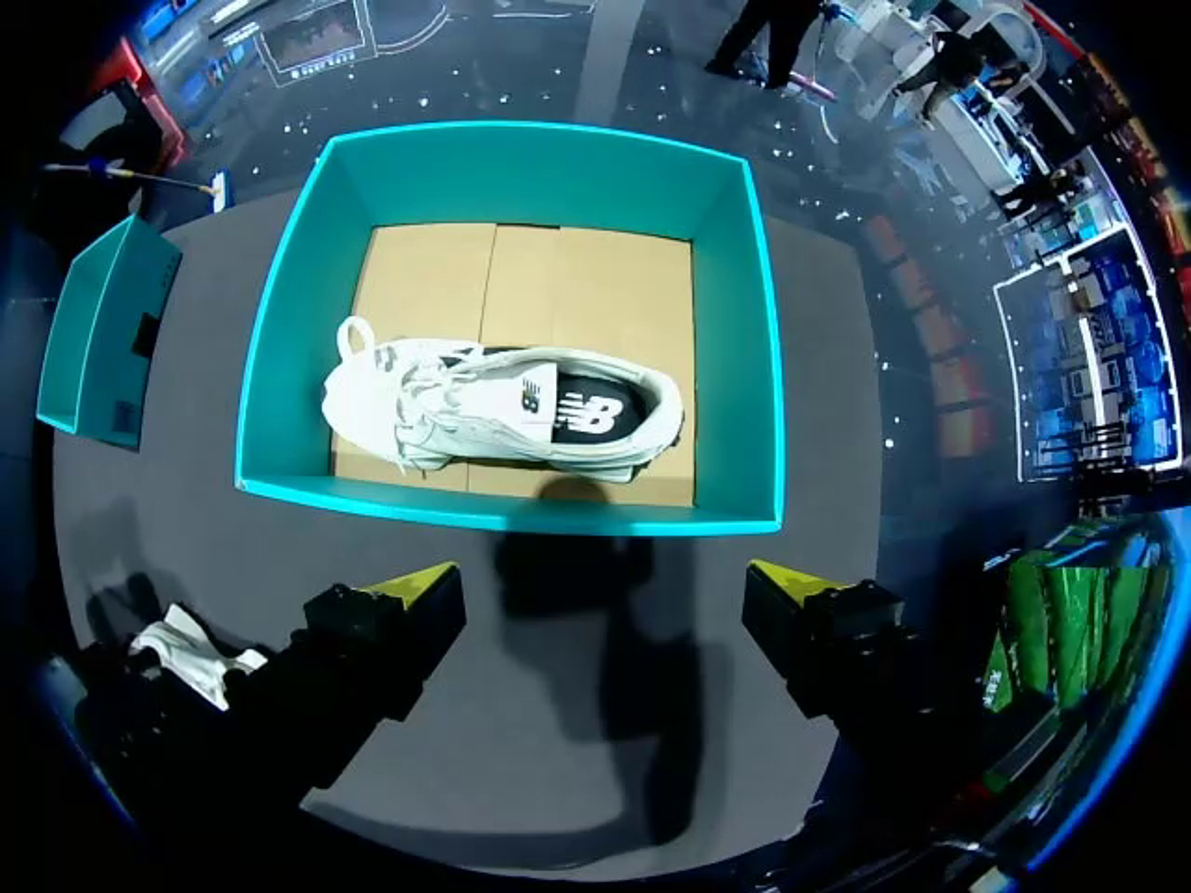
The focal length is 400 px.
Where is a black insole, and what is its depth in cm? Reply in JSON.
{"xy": [602, 410], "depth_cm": 30.5}
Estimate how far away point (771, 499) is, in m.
0.234
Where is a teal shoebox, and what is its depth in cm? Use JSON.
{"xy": [469, 172], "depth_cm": 28.4}
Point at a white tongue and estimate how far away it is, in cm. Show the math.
Position in the image: (518, 395)
Opposite edges: (458, 398), (555, 403)
Size in the image = √((555 - 458)² + (403 - 398)²) = 97 px
True size ≈ 6.5 cm
Distance = focal length · true size / size in the image = 400 · 6.5 / 97 = 26.8 cm
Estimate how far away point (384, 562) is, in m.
0.316
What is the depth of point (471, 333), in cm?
34.8
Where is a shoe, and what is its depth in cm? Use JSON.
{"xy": [423, 404], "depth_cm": 24.5}
